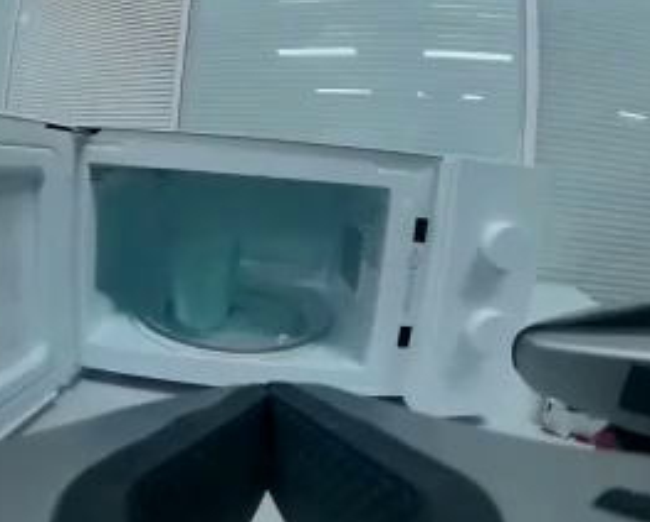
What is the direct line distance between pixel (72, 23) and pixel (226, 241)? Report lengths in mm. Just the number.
1570
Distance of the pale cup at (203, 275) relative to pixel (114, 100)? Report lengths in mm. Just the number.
1204
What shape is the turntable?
The turntable is round.
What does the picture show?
A gripper faces an open white microwave with a pale cup standing inside, in front of windows covered by blinds.
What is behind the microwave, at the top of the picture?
Window blinds
